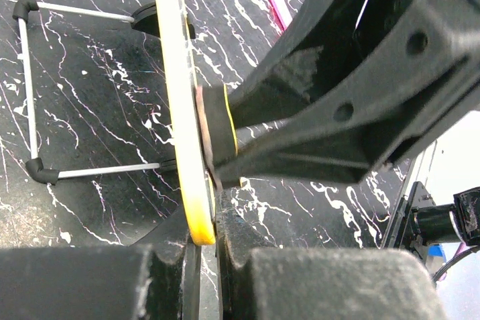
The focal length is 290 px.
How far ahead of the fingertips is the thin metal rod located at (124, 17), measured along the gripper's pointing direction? around 229 mm
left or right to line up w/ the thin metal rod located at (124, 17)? left
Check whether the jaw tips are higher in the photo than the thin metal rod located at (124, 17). no
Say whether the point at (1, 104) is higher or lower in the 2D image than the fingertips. higher
